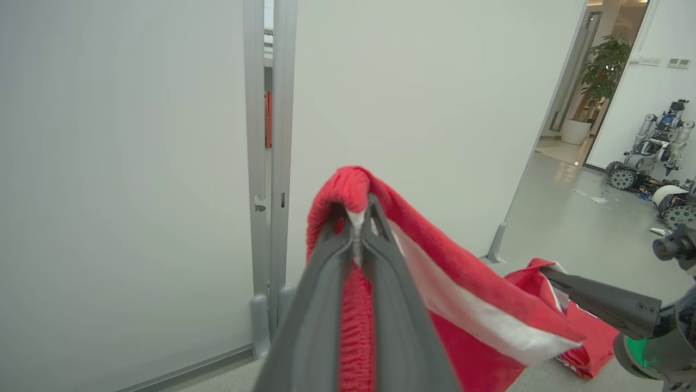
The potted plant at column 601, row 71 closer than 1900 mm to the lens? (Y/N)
N.
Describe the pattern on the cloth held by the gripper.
The cloth is red with a broad white stripe.
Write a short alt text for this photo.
Robot grippers handling a red and white garment
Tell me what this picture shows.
A dark gripper holds up a red and white piece of fabric in front of pale partition panels, with a second gripper at the right and wheeled robots and a potted plant in the background.
